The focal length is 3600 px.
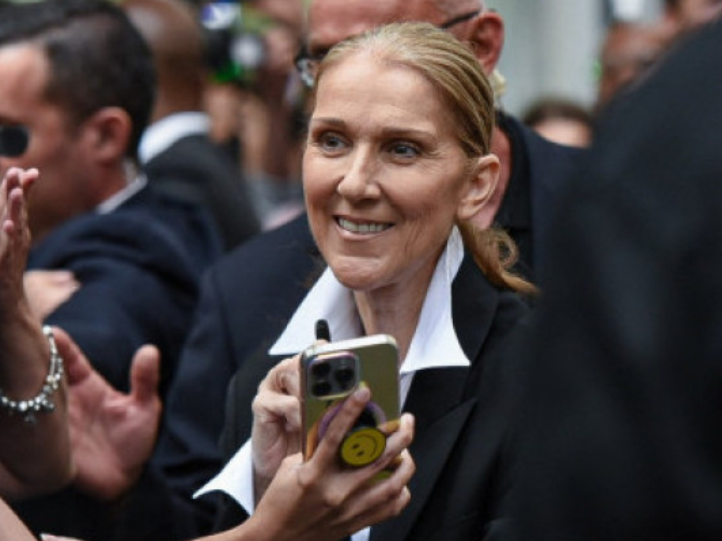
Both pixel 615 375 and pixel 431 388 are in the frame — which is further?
pixel 431 388

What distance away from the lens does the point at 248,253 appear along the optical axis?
24.6 ft

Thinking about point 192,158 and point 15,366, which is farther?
point 192,158

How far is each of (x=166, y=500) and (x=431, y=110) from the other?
157 cm

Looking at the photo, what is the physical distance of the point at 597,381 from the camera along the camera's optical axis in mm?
2514

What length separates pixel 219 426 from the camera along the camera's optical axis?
7.14 meters

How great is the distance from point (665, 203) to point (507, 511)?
107 inches

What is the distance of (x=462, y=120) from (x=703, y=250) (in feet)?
10.9

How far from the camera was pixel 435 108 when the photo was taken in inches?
224

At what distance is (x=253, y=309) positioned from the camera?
23.6 ft

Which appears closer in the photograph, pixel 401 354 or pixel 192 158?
pixel 401 354

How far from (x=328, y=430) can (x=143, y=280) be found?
4077mm

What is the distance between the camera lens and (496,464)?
5.41 meters

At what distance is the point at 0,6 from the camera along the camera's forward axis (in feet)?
34.3

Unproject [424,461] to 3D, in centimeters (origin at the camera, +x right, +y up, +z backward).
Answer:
(10, -29, -539)

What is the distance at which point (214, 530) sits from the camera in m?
5.78

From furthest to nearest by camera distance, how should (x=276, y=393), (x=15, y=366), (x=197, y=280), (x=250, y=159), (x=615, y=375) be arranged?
1. (x=250, y=159)
2. (x=197, y=280)
3. (x=15, y=366)
4. (x=276, y=393)
5. (x=615, y=375)

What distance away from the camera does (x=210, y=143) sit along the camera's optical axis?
38.5ft

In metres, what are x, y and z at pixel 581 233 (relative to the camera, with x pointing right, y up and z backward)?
(0.16, 0.03, -2.57)

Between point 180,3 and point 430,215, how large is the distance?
7.69 meters

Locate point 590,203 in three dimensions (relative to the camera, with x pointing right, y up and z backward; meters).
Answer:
(0.16, 0.05, -2.58)

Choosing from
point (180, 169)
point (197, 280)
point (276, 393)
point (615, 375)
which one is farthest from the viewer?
point (180, 169)

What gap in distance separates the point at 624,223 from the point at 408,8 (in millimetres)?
5130
